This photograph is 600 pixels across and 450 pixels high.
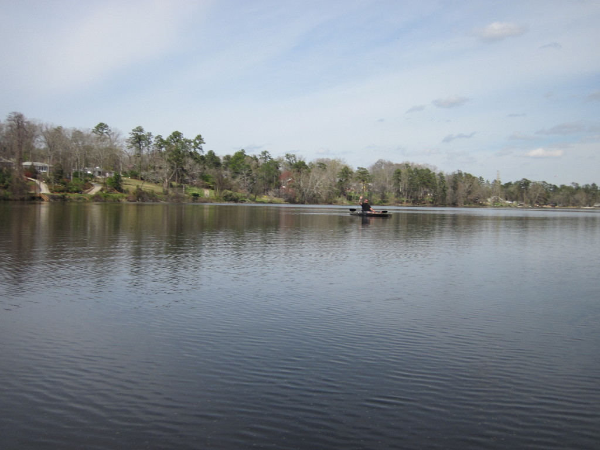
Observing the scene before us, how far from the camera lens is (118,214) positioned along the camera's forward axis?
51562 mm

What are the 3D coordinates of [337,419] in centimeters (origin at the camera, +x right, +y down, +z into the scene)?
(55, 283, 657)

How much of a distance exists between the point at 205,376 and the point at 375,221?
4833cm

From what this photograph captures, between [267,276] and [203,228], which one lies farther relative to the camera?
[203,228]

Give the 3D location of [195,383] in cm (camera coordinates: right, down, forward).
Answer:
(-177, 269, 767)

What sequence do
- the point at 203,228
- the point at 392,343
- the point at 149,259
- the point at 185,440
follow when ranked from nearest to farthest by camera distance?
the point at 185,440 → the point at 392,343 → the point at 149,259 → the point at 203,228

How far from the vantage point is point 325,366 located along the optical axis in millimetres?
8594

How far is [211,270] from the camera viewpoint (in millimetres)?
18234

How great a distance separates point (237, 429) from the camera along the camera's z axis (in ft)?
20.4

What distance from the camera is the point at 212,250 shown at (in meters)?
24.2

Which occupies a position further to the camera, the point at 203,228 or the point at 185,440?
the point at 203,228

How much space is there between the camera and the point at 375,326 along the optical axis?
11.3m

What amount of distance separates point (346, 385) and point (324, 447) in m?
1.95

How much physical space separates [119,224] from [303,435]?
35.9 metres

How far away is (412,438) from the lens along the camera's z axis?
6.14 m

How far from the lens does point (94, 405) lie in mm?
6824

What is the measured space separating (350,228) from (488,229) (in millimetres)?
14877

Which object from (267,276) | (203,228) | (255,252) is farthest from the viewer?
(203,228)

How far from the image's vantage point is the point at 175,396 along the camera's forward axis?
7.16 m

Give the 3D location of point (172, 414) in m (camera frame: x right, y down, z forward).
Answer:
(-1.87, 2.77, 6.61)

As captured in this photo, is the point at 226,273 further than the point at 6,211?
No

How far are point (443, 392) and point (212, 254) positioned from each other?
54.8 ft

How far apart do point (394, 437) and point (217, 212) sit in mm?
62947
